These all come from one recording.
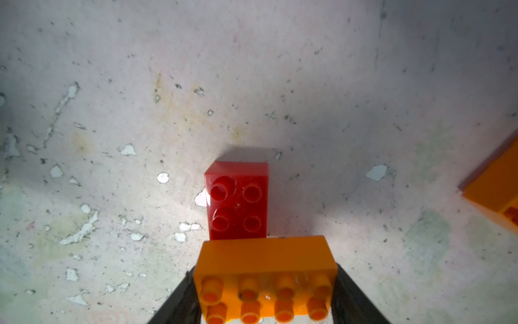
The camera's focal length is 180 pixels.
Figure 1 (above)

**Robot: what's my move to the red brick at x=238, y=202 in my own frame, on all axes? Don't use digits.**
One centimetre left, then three centimetres up, then one centimetre forward.

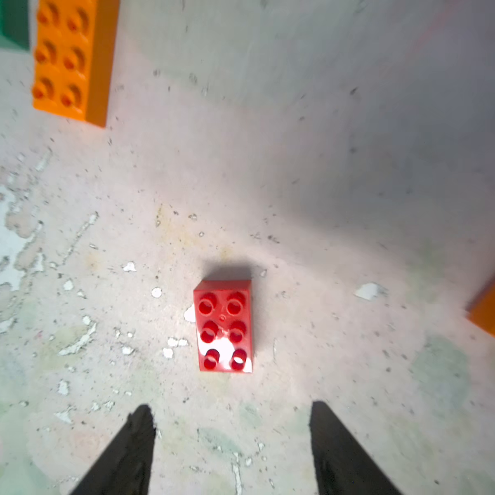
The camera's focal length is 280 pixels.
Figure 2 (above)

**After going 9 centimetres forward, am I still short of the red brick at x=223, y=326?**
Nope.

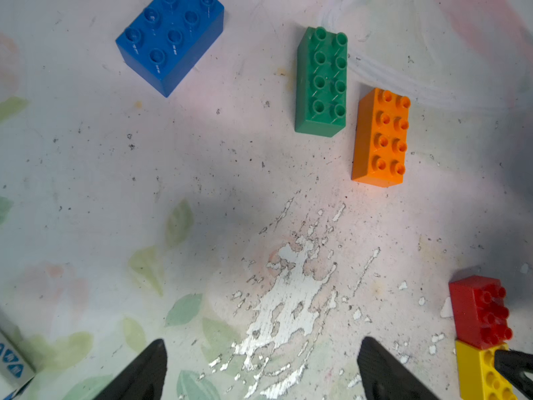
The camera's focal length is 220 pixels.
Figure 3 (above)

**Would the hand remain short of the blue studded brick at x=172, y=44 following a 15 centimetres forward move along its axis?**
Nope.

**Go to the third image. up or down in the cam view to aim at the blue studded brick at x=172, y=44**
Up.

